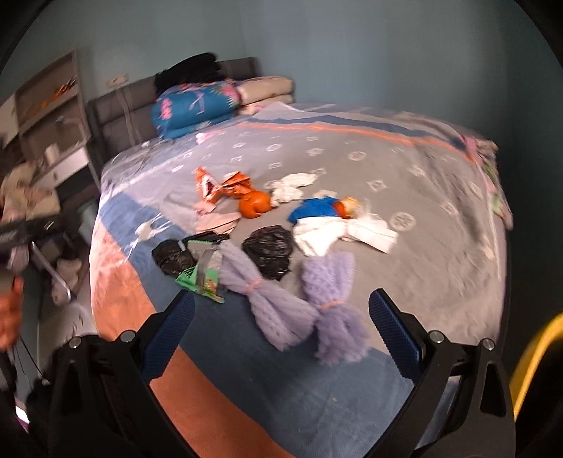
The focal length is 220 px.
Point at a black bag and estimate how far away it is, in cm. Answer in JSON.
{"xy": [269, 250], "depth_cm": 24.5}
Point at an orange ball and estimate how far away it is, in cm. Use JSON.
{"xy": [254, 204], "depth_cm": 37.8}
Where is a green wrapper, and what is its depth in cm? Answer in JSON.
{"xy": [202, 278], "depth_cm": 24.3}
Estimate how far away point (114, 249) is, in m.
0.349
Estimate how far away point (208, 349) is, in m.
0.193
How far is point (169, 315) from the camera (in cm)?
8.1
